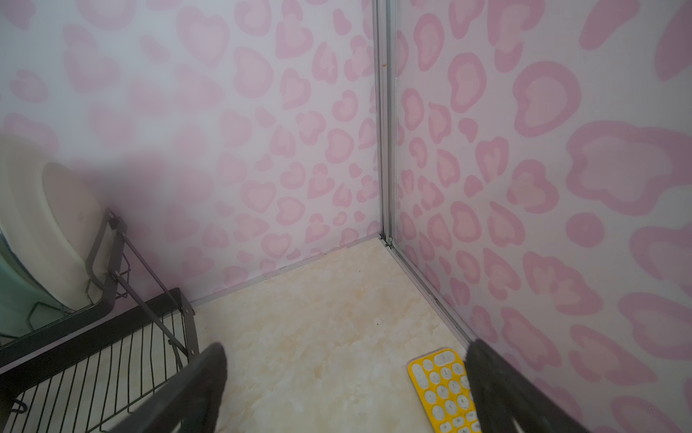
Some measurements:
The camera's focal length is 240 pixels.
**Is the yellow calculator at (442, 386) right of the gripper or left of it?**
right

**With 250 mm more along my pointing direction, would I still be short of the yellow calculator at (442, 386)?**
no

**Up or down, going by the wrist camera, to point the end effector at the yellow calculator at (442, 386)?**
down

